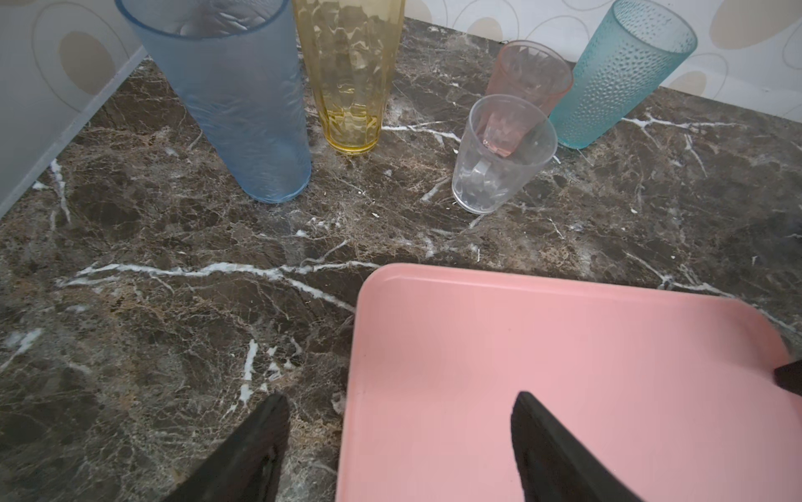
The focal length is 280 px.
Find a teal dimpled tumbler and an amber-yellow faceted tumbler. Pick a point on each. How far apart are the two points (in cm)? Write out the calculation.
Teal dimpled tumbler: pixel (616, 73), depth ≈ 26.0 cm
Amber-yellow faceted tumbler: pixel (351, 73), depth ≈ 22.0 cm
Gap in the image plane ≈ 24.0 cm
Depth gap = 26.0 − 22.0 = 4.0 cm
Total distance = √(gap in the image plane² + depth gap²) = √(24.0² + 4.0²) = 24.3 cm
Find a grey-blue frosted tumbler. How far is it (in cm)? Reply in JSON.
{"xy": [242, 109], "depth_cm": 16.8}
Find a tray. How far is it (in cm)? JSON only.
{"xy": [586, 347], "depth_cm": 23.8}
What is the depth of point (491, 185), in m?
0.24
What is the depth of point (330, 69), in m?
0.22
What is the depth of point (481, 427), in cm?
20.4
